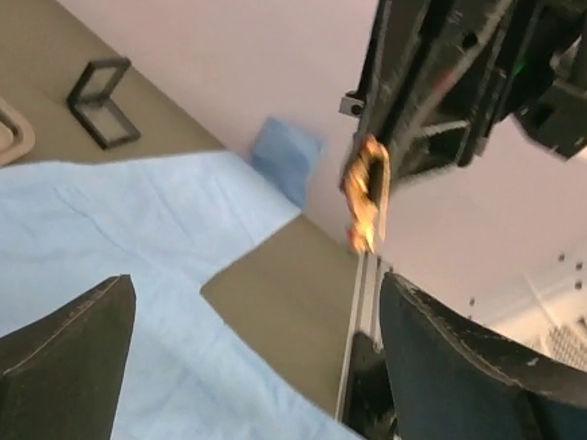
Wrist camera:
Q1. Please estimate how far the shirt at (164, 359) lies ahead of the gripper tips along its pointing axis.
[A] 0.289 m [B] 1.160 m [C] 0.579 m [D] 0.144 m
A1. D

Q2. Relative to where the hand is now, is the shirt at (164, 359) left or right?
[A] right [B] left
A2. B

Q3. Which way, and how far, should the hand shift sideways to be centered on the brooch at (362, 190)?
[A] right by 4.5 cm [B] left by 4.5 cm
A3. A

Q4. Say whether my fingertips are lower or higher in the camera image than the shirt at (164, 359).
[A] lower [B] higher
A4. B

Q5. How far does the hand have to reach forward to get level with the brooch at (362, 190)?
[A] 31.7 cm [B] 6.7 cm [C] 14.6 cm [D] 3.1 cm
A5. B

